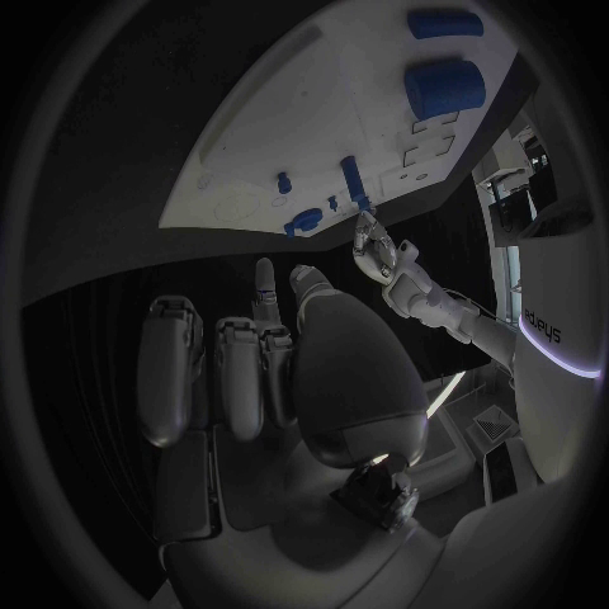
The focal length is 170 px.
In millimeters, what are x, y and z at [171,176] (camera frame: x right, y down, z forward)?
(-117, -92, 111)

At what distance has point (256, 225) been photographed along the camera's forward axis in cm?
27.6

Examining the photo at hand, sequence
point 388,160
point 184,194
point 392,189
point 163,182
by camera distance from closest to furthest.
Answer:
point 163,182
point 184,194
point 388,160
point 392,189

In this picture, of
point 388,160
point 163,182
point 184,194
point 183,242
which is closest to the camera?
point 163,182

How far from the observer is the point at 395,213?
20.32 inches

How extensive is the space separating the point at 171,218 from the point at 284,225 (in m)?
0.21

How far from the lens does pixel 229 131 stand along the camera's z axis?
8.2 centimetres

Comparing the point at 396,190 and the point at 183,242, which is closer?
the point at 183,242

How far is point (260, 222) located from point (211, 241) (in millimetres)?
96

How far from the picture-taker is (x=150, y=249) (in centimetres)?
18.9

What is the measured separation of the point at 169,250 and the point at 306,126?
10.06 inches

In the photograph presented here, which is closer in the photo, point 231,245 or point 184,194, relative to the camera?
point 184,194

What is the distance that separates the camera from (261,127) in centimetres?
9.0

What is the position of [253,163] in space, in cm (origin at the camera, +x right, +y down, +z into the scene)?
(-3.9, -9.4, 12.0)

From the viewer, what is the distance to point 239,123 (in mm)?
80

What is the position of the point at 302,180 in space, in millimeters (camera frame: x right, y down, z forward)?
(3, -110, 171)

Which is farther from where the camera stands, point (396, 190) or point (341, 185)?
point (396, 190)

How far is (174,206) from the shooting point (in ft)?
0.46

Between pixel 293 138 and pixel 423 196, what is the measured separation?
0.48m

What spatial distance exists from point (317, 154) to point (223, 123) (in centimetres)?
8.7

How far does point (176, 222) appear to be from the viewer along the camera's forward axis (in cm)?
16.6

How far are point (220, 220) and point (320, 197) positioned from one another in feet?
0.52

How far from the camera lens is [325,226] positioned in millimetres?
426
